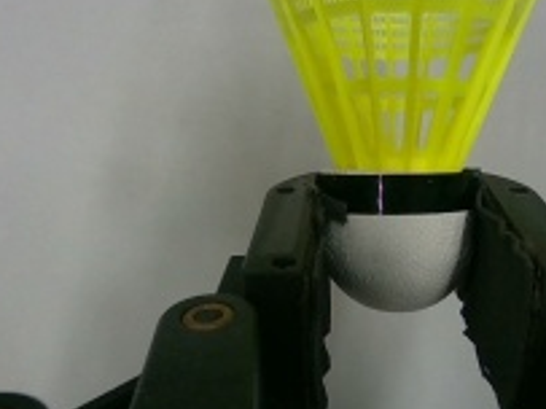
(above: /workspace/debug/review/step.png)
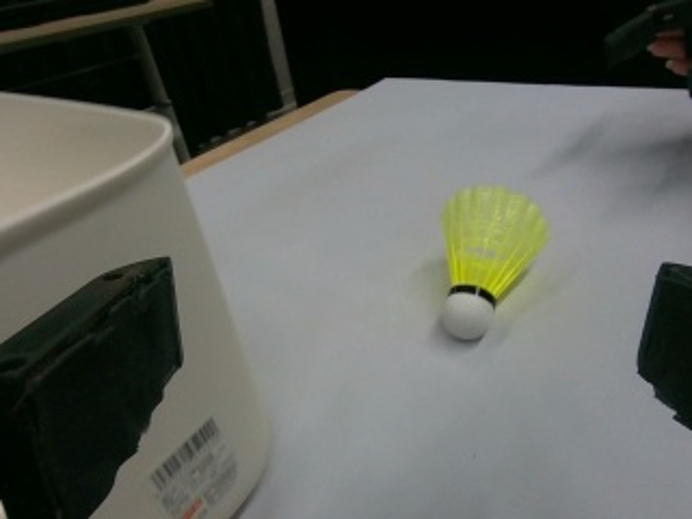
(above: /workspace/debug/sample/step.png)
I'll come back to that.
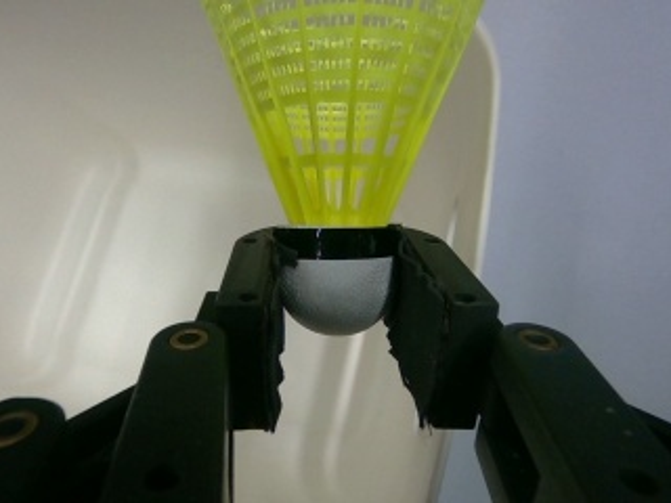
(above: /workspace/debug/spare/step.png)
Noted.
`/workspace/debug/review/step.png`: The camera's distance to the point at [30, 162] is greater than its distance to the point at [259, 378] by 135 mm.
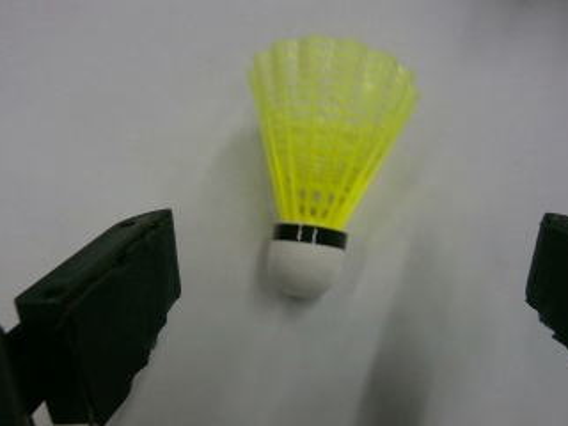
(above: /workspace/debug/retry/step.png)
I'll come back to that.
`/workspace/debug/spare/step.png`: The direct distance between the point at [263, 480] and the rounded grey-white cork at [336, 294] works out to 190 mm.
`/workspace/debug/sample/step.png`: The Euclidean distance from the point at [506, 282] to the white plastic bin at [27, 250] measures 224 mm.
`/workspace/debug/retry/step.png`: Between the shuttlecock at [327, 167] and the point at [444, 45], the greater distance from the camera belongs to the point at [444, 45].
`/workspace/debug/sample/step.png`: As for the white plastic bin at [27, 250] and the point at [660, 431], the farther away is the point at [660, 431].
